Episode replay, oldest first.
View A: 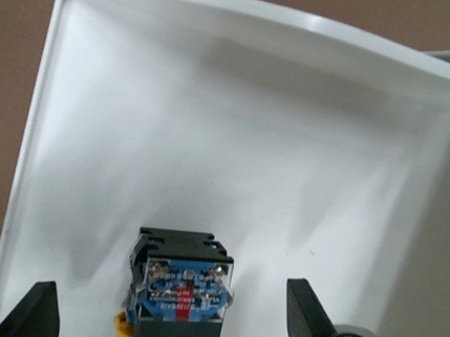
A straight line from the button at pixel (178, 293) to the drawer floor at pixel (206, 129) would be 67mm long.
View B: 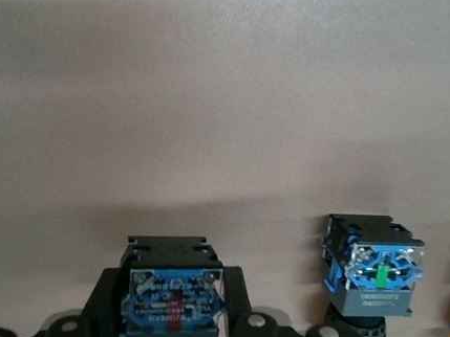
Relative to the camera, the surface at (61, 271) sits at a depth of 190mm.
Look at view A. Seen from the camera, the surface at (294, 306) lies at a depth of 140mm.
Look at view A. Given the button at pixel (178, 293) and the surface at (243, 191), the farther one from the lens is the surface at (243, 191).
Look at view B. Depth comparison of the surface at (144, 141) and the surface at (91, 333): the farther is the surface at (144, 141).
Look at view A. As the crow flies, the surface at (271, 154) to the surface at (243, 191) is 21mm.
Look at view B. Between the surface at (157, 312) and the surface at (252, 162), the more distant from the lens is the surface at (252, 162).
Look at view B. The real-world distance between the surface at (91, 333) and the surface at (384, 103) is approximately 149mm.
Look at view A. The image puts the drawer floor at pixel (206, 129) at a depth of 172mm.
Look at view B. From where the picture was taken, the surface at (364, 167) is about 194mm away.
